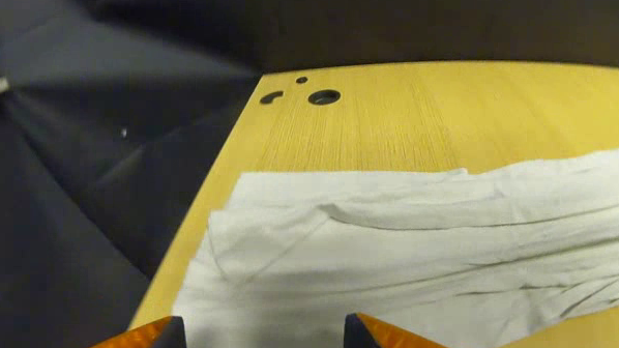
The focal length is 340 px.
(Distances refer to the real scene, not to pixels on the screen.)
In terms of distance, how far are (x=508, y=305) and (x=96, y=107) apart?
2.232 ft

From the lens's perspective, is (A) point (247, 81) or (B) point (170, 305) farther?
(A) point (247, 81)

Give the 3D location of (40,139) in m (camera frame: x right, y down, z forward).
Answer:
(-0.476, -0.072, 0.447)

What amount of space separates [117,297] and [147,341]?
1.850 feet

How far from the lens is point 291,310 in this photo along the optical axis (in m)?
0.240

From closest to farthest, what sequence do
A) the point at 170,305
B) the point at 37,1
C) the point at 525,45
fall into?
the point at 170,305, the point at 37,1, the point at 525,45

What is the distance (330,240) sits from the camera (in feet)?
0.944

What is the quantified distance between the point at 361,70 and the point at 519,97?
32.2cm

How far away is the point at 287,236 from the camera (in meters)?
0.294

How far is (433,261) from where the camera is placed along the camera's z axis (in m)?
0.255

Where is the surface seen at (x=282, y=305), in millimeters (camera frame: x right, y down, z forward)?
(-19, 118, 244)

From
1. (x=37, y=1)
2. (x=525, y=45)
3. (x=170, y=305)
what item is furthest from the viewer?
(x=525, y=45)

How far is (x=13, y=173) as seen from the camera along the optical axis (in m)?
0.400

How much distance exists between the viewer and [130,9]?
45.9 centimetres

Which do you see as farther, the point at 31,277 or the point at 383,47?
the point at 383,47

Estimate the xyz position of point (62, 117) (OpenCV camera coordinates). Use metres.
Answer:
(-0.443, -0.119, 0.471)

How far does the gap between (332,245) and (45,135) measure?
1.775ft

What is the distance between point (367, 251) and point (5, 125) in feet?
2.007

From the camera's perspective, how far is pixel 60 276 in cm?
43.9

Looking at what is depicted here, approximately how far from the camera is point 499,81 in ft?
1.764

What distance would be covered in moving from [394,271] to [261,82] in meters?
0.545

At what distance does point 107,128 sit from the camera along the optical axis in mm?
531
